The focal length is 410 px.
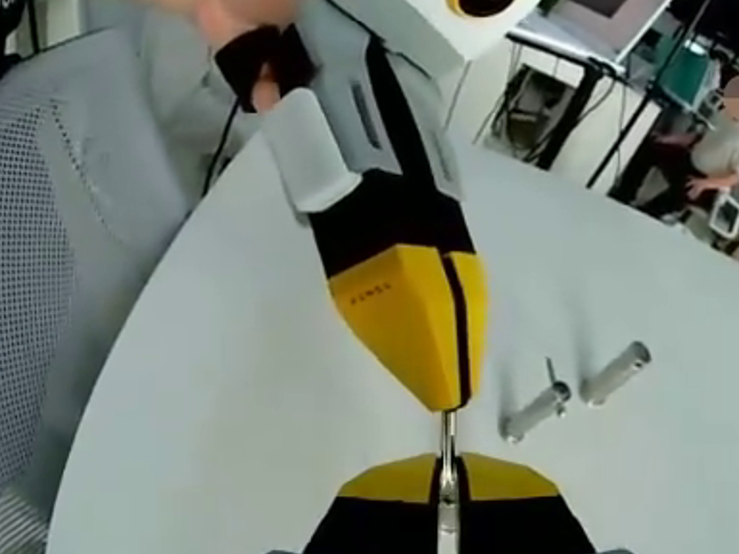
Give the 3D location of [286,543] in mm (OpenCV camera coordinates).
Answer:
(-48, 136, 175)

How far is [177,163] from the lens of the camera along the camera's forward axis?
0.994 feet

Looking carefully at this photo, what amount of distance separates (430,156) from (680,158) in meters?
2.726

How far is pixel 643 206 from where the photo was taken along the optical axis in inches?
82.64

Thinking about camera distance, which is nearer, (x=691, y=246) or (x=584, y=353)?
(x=584, y=353)

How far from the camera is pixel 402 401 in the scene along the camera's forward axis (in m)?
0.249

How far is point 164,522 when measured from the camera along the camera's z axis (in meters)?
0.164

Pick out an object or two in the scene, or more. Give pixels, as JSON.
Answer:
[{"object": "thin cotter pin", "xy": [444, 451]}]

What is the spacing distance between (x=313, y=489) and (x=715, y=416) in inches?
15.55

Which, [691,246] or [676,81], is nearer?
[691,246]

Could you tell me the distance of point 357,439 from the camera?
225 millimetres

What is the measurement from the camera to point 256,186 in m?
0.355

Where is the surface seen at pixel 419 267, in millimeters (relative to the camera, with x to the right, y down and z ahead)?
(12, -2, 100)

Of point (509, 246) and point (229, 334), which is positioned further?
point (509, 246)

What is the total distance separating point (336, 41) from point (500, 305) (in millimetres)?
267

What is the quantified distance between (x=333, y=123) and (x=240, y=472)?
185 millimetres

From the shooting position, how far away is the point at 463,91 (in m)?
1.617

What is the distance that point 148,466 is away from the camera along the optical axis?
0.182 m
